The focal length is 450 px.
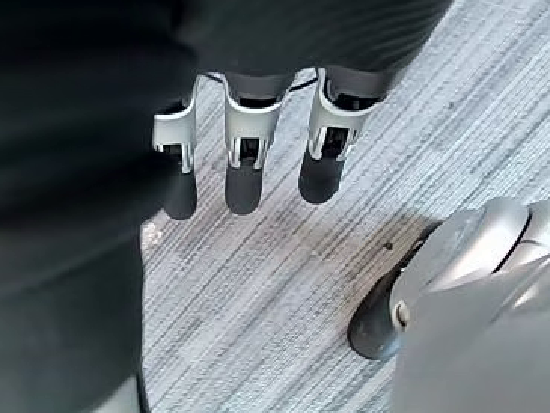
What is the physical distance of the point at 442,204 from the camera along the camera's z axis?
563 millimetres

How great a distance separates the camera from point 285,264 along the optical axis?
585 mm

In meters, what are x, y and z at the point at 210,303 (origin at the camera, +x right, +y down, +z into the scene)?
(-0.086, 0.130, 0.594)

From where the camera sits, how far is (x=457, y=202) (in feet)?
1.84

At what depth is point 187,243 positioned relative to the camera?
0.61 metres

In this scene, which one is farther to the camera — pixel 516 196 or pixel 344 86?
pixel 516 196

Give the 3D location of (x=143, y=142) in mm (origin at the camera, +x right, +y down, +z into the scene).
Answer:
(-18, -9, 62)

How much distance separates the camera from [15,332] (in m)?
0.05

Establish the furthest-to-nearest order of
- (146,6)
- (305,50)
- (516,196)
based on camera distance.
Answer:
(516,196), (305,50), (146,6)

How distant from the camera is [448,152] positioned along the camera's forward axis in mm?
571

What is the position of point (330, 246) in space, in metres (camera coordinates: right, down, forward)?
(0.067, 0.051, 0.578)

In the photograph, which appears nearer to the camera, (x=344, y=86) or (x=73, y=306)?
(x=73, y=306)

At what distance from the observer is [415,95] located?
23.21 inches

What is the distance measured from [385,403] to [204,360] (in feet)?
0.74

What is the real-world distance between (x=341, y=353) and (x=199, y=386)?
0.618 feet

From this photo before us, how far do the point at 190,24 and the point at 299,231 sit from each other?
52.5cm

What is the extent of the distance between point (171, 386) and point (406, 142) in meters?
0.43

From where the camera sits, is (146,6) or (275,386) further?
(275,386)

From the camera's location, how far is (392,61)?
109 mm

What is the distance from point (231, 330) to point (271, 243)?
126 mm

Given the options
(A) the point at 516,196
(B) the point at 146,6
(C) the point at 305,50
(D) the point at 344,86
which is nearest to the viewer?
(B) the point at 146,6

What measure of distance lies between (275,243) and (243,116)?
437 mm

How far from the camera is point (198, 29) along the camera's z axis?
0.233 ft
